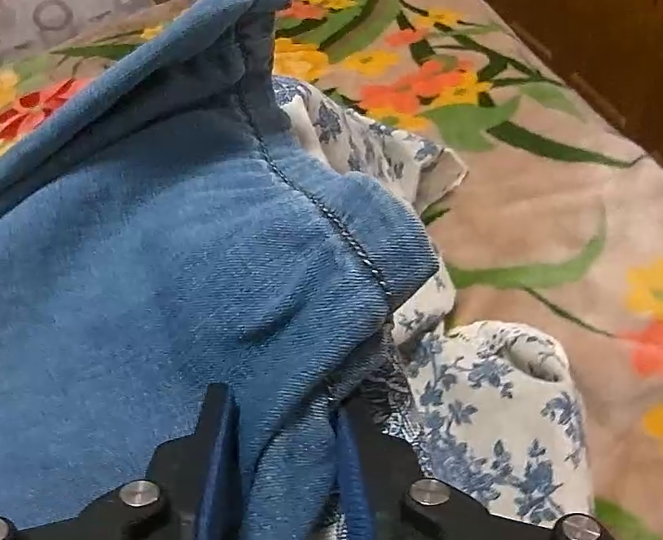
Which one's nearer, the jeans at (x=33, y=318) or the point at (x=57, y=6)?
Closer: the jeans at (x=33, y=318)
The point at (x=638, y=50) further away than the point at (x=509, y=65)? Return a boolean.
true
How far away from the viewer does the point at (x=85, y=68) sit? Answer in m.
0.965 m or so.
